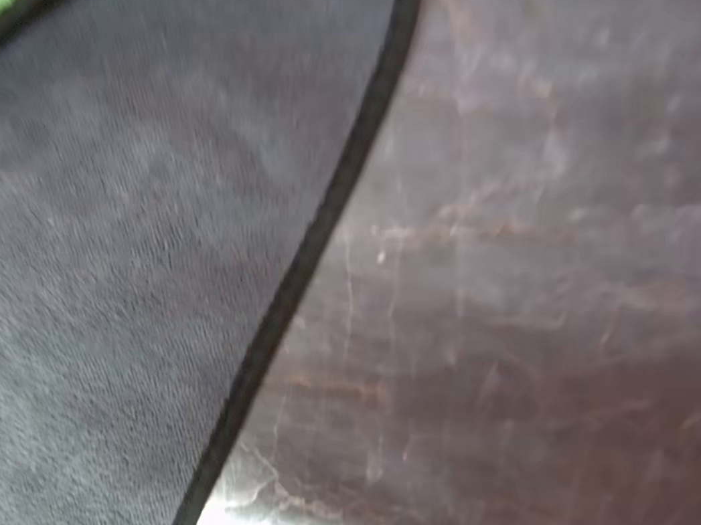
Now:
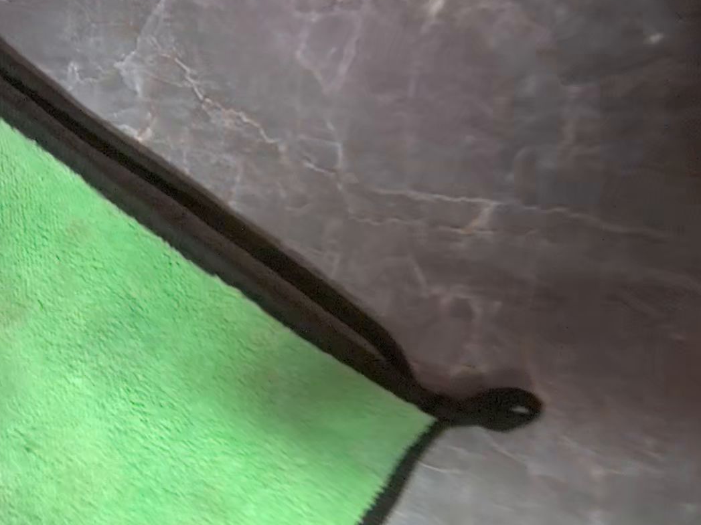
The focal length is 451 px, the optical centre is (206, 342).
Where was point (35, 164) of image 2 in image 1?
out of view
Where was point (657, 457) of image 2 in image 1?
[634, 41]
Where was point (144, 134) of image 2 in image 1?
out of view
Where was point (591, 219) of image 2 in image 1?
out of view
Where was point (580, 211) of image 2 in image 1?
out of view
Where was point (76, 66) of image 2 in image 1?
out of view
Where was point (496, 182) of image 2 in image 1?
out of view
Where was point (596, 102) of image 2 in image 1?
out of view
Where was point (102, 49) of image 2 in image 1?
out of view
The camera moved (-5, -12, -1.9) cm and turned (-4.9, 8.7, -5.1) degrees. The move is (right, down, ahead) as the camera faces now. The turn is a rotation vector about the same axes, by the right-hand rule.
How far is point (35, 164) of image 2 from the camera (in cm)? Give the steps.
Same point in image 1: out of view, so can't triangulate
Estimated depth ≈ 16.9 cm
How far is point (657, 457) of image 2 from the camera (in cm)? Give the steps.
Same point in image 1: (634, 41)
Lens distortion: small, but non-square pixels can throw off triangulation
Estimated depth ≈ 15.9 cm
